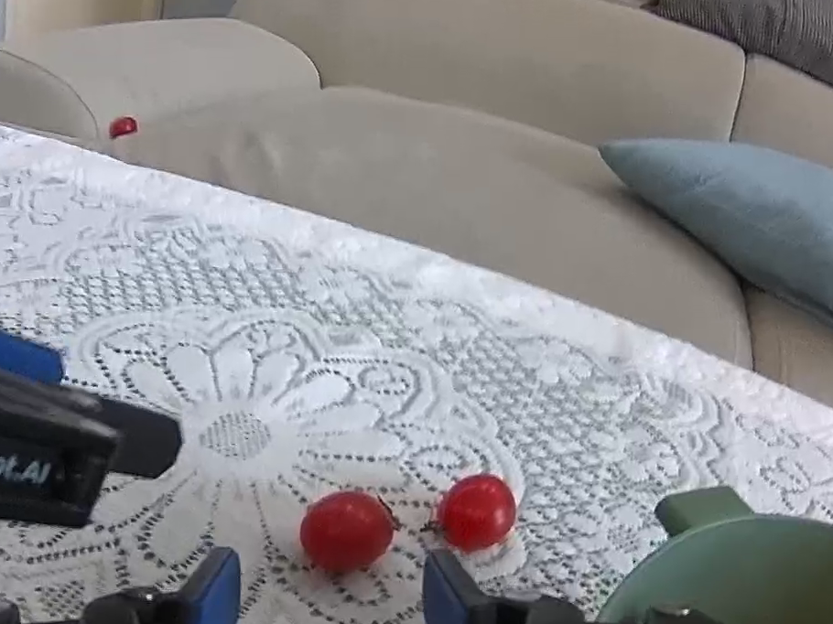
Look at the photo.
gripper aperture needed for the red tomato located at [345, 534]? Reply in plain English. My estimate is 3.5 cm.
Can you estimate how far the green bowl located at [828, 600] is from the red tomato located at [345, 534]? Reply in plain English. My estimate is 17.3 cm.
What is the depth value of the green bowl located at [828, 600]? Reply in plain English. It's 17.7 cm away.
